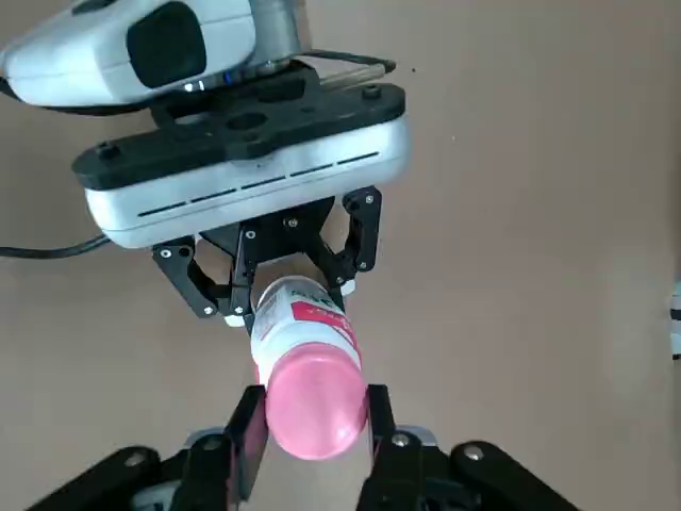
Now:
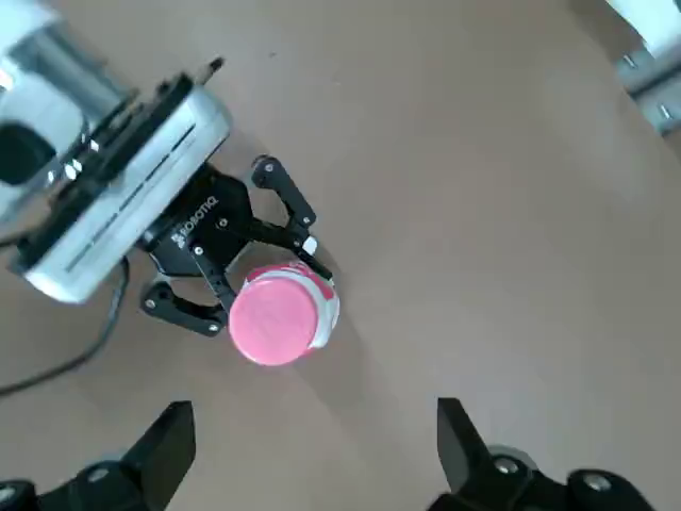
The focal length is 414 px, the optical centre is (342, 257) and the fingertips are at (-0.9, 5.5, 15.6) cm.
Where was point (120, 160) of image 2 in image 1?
[284, 140]
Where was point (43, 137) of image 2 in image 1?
[203, 46]
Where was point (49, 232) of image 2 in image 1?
[153, 165]
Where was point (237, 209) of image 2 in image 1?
[313, 218]
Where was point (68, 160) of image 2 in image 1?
[199, 80]
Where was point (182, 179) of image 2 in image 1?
[323, 194]
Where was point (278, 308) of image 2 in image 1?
[332, 395]
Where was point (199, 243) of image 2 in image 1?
[256, 227]
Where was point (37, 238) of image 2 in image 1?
[135, 162]
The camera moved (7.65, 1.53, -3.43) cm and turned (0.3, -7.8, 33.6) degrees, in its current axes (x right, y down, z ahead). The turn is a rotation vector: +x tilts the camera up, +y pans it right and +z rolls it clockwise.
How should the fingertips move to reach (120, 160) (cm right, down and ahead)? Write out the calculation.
Same point in image 1: (284, 140)
Lens distortion: small
Corrected for the turn = (284, 140) rotated by (-0.3, 7.8, -33.6) degrees = (285, 179)
Disparity in x = 285 - 120 = 165 px
Pixels from centre = 285 - 342 = -57 px
Depth = (focal length * move right - pixels from centre * move ahead) / disparity = (414 * 7.65 - (-57) * (-3.43)) / 165 = (3167.1 - 195.51) / 165 = 2971.59 / 165 = 18.0 cm
Right of the camera = (x - centre x) * depth / focal length = (120 - 342) * 18.0 / 414 = -9.7 cm
Down from the camera = (y - centre y) * depth / focal length = (160 - 257) * 18.0 / 414 = -4.2 cm
Offset = (right, down, depth) - fingertips = (-9.7, -4.2, 18.0) - (-0.9, 5.5, 15.6) = (-8.8, -9.7, 2.4) cm
Between the fingers? no
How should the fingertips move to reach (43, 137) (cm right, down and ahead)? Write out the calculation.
Same point in image 1: (203, 46)
Lens distortion: small
Corrected for the turn = (203, 46) rotated by (-0.3, 7.8, -33.6) degrees = (174, 150)
Disparity in x = 174 - 43 = 131 px
Pixels from centre = 174 - 342 = -168 px
Depth = (focal length * move right - pixels from centre * move ahead) / disparity = (414 * 7.65 - (-168) * (-3.43)) / 131 = (3167.1 - 576.24) / 131 = 2590.86 / 131 = 19.8 cm
Right of the camera: about -14.5 cm
Down from the camera: about -5.8 cm
Offset = (right, down, depth) - fingertips = (-14.5, -5.8, 19.8) - (-0.9, 5.5, 15.6) = (-13.6, -11.3, 4.2) cm
Between the fingers? no
